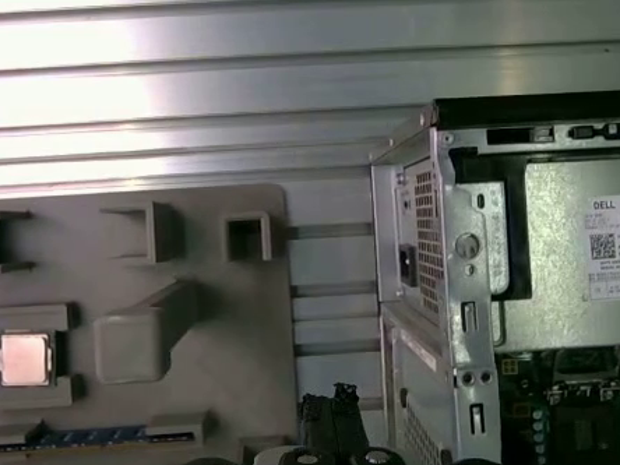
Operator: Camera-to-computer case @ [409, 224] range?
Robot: 33.5cm
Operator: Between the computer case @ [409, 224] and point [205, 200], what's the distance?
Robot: 13.7cm
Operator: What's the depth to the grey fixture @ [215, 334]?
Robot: 37.4cm
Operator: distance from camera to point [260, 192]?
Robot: 37.4cm
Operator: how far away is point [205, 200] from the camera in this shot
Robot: 37.2cm
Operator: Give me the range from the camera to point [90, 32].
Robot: 37.1cm
